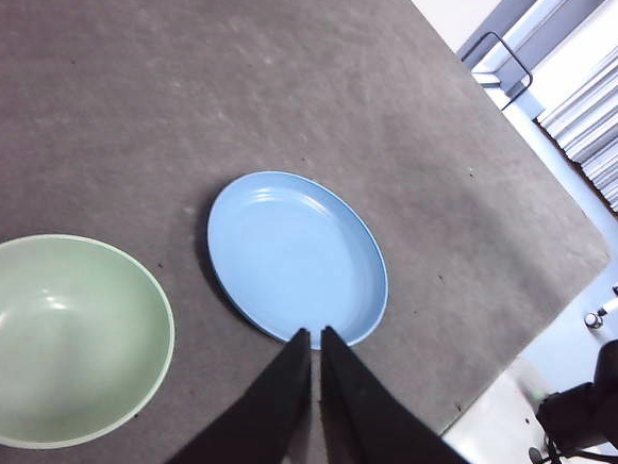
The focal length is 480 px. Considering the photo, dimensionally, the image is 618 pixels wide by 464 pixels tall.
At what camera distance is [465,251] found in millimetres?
672

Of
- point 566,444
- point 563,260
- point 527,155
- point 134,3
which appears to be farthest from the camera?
point 527,155

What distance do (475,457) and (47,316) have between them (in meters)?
0.40

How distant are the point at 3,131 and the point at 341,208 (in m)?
0.33

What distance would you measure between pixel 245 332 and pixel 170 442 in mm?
106

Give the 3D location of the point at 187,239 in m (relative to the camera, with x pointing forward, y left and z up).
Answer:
(0.447, 0.112, -0.007)

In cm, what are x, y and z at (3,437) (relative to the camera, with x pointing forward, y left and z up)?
(25.9, 16.1, -10.9)

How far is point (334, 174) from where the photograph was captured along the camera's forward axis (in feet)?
2.04

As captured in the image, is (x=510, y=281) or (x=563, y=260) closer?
(x=510, y=281)

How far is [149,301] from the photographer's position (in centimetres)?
35.5

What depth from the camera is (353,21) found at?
0.90 metres

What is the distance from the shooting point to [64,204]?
1.338 feet

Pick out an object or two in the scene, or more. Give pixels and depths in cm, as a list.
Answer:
- plate (297, 254): 49.6 cm
- bowl (61, 335): 35.2 cm

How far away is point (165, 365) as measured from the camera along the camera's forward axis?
32.3 cm

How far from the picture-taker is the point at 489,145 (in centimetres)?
90.9

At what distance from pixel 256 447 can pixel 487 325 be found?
0.59 meters

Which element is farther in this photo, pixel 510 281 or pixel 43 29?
pixel 510 281

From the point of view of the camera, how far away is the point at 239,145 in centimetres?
55.9
